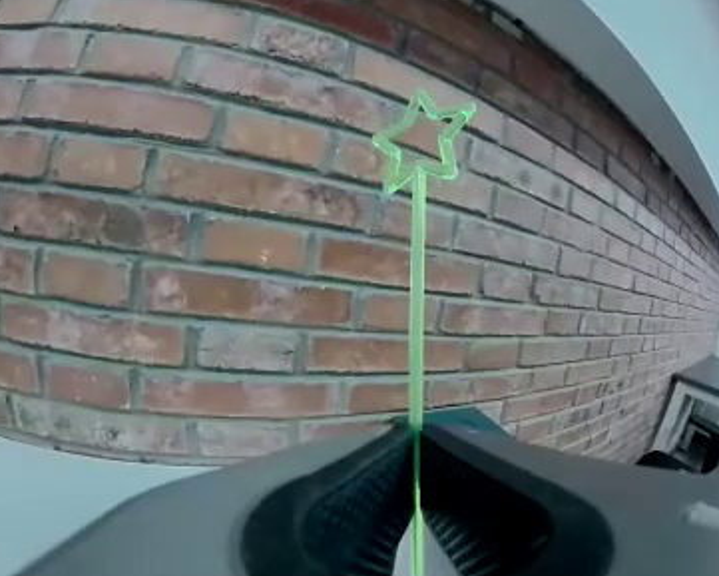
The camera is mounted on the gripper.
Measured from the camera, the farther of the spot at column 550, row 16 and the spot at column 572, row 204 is the spot at column 572, row 204.
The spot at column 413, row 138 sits 0.350 meters from the camera.
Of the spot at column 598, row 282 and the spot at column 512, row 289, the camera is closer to the spot at column 512, row 289.
